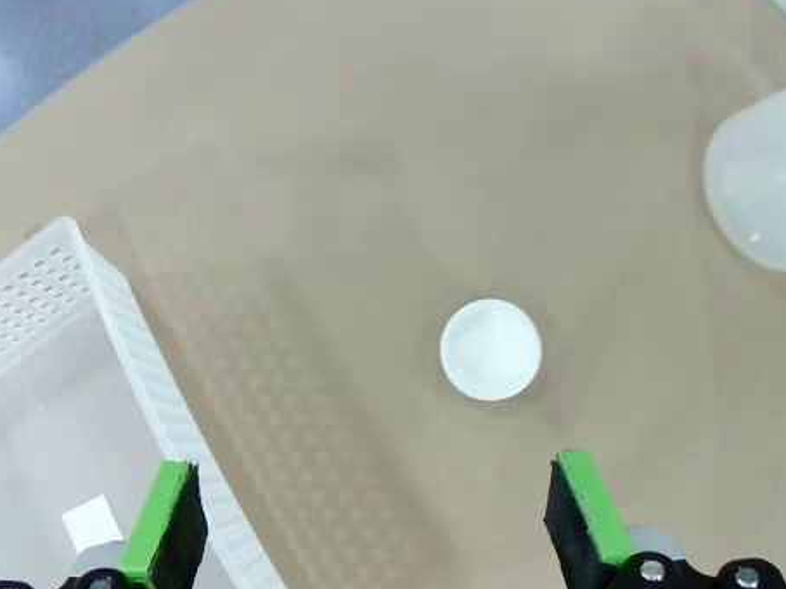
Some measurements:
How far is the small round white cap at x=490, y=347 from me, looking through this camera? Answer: 32.4 cm.
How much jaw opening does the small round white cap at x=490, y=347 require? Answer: 5.4 cm.
